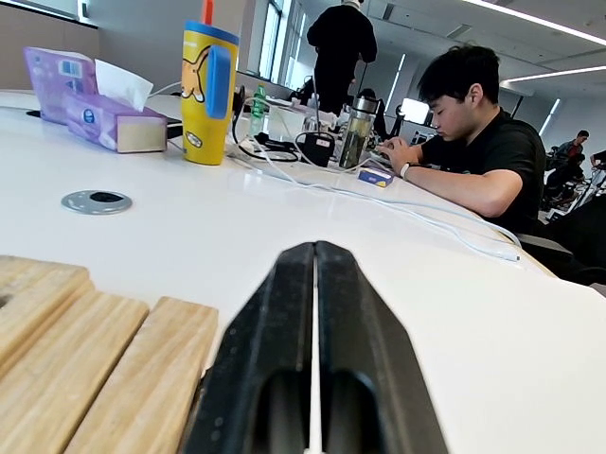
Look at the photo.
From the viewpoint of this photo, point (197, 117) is 18.7 inches away.
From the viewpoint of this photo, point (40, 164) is 13.7 inches away.
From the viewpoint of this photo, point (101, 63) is 18.5 inches away.
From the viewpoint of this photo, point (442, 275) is 13.4 inches away.
